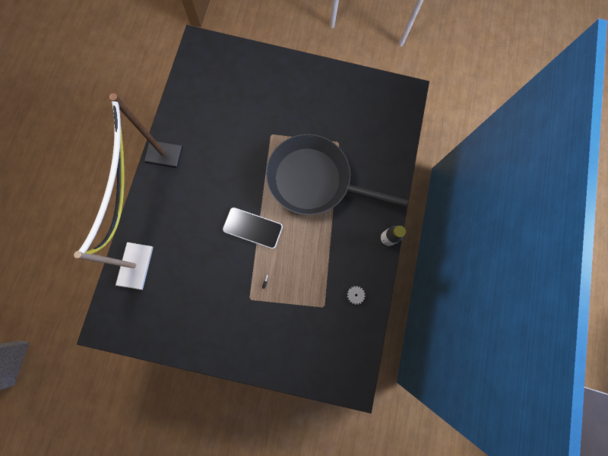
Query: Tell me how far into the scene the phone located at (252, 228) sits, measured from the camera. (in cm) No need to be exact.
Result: 99
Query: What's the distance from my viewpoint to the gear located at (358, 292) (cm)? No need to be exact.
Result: 96
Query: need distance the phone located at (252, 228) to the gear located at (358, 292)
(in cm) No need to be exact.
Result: 34
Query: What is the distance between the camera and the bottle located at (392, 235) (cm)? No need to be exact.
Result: 91
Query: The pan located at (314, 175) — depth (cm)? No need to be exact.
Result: 103
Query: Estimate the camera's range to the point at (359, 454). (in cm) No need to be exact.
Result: 147
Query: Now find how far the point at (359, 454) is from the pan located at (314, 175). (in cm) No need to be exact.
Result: 121
